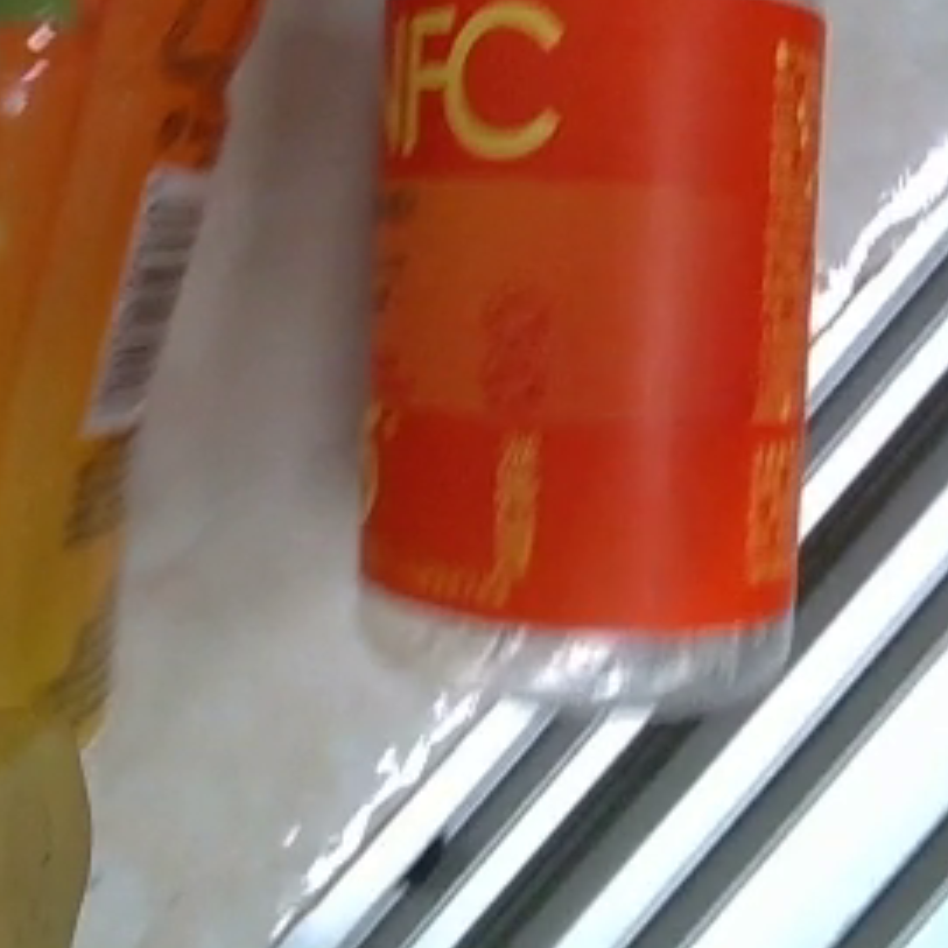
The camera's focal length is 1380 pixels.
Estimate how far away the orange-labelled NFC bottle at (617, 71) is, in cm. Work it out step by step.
Real size: about 5.5 cm
Edges: (379, 63), (823, 79)
Size in the image = sqrt((823 - 379)^2 + (79 - 63)^2) = 444 px
Distance = focal length * real size / size in the image = 1380 * 5.5 / 444 = 17.1 cm
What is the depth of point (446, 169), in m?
0.161
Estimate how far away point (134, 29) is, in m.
0.154
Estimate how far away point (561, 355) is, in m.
0.156
